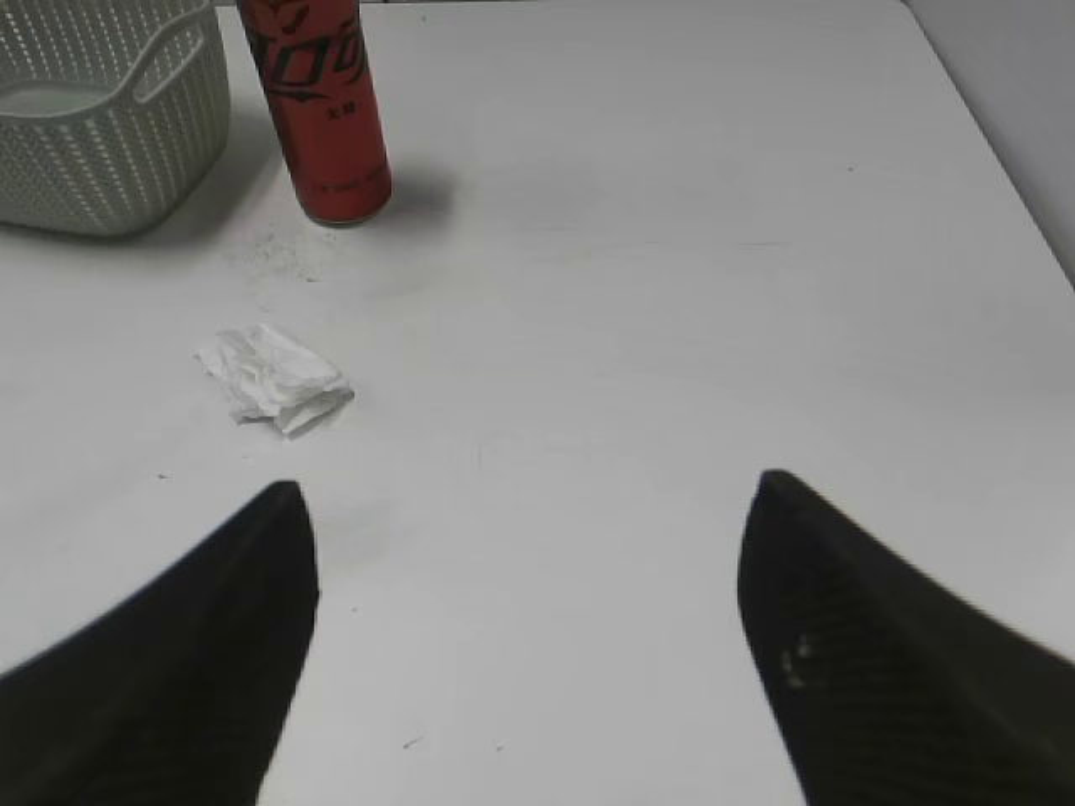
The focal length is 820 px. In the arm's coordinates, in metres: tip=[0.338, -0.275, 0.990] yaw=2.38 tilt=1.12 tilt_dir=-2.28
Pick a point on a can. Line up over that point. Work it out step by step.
Can: pixel (321, 101)
Spot straight below the gripper: below the picture
Offset right in the picture ≈ -0.107 m
Offset up in the picture ≈ 0.300 m
Picture right, in the arm's axes = (cos(yaw), sin(yaw)) = (cos(2.38), sin(2.38)) = (-0.724, 0.690)
Picture up, in the arm's axes = (-sin(yaw), cos(yaw)) = (-0.690, -0.724)
Move = offset right · picture right + offset up · picture up = -0.107 · (-0.724, 0.690) + 0.300 · (-0.690, -0.724) = (-0.130, -0.291) m
Goal = tip + move = (0.338, -0.275) + (-0.130, -0.291) = (0.208, -0.566) m
Distance to move = √((-0.130)² + (-0.291)²) = 0.319 m
Already lined up (within 0.02 m)? 0.319 ≥ 0.02, so no
